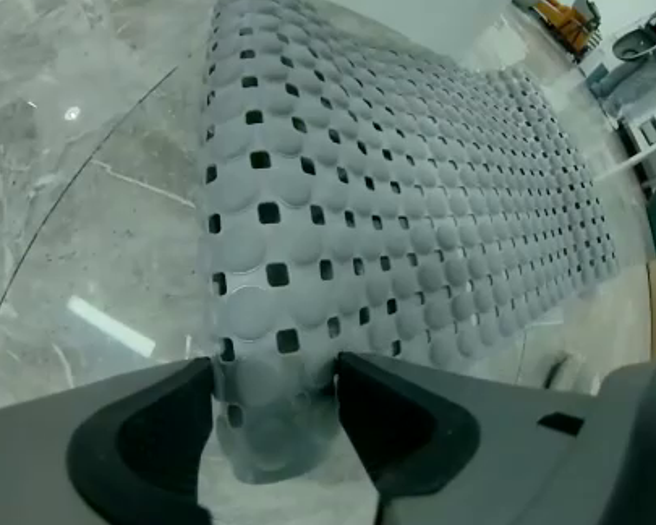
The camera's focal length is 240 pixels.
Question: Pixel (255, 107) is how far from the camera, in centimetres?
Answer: 9.8 centimetres

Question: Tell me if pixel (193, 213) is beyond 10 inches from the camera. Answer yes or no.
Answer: no

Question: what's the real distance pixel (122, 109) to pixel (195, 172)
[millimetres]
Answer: 93 millimetres

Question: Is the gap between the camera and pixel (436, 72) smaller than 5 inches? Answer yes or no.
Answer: no

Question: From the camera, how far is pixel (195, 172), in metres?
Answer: 0.141 metres

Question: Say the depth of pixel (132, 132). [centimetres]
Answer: 12.9 centimetres

